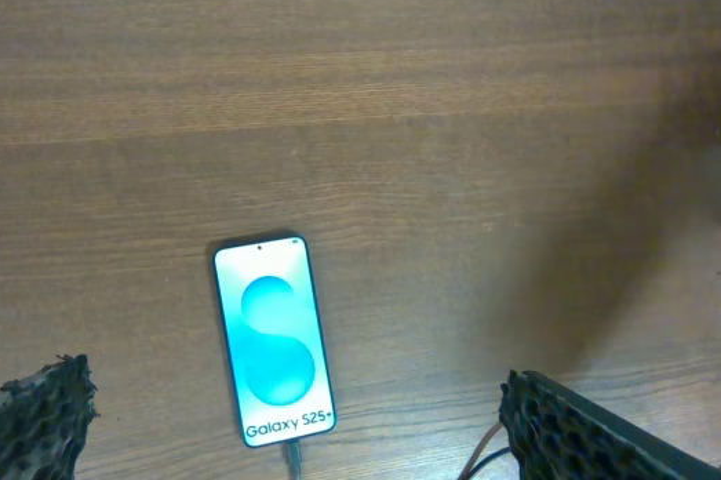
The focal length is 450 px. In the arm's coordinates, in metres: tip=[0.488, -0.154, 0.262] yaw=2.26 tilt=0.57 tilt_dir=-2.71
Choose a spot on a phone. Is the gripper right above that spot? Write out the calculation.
Phone: pixel (263, 268)
Where the gripper would land: (249, 304)
Gap right in the picture: about 0.010 m
Gap up in the picture: about 0.028 m
Picture right, in the arm's axes = (cos(yaw), sin(yaw)) = (cos(2.26), sin(2.26)) = (-0.636, 0.772)
Picture up, in the arm's axes = (-sin(yaw), cos(yaw)) = (-0.772, -0.636)
Move = gap right * picture right + gap up * picture up = 0.010 * (-0.636, 0.772) + 0.028 * (-0.772, -0.636) = (-0.028, -0.010) m
Target = tip + move = (0.488, -0.154) + (-0.028, -0.010) = (0.460, -0.164) m
Length of the move = sqrt((-0.028)^2 + (-0.010)^2) = 0.030 m
Lined up (within 0.02 m)? 0.030 >= 0.02, so no
